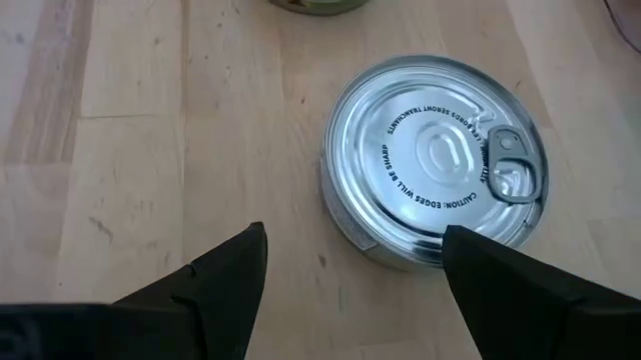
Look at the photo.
How far in front of the end effector tip, along its axis, is the silver pull-tab can seen at (436, 164)? Report lengths in inches.
-> 0.5 inches.
Side of the silver pull-tab can seen at (436, 164) with respect to the end effector: left or right?
(A) left
(B) right
-> B
In this wrist-cam shot, should you move up or down to point straight at the silver pull-tab can seen at (436, 164)?
(A) up
(B) down
-> A
